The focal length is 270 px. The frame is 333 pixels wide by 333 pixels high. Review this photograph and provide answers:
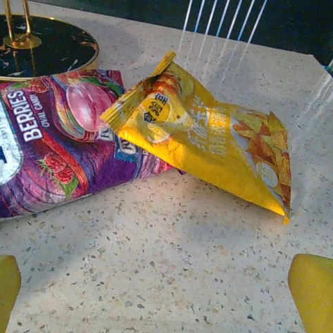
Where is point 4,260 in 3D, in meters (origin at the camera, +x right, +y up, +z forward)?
(-0.052, -0.030, 0.084)

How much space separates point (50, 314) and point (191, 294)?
0.074 meters

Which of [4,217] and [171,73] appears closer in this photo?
[4,217]

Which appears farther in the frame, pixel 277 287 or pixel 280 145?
pixel 280 145

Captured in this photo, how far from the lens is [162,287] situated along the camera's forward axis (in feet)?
0.485

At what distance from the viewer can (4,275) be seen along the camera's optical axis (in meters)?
0.083

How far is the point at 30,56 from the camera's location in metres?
0.251

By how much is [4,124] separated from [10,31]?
0.147 metres

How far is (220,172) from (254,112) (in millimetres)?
105

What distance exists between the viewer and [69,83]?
20.6 cm

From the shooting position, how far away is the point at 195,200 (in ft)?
0.642

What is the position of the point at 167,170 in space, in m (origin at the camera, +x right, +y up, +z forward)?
(0.001, -0.003, 0.211)

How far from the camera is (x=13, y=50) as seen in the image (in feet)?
0.826

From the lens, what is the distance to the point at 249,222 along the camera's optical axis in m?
0.192

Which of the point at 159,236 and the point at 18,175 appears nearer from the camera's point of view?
the point at 18,175

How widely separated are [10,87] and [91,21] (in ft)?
0.823

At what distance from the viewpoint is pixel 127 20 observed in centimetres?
42.2
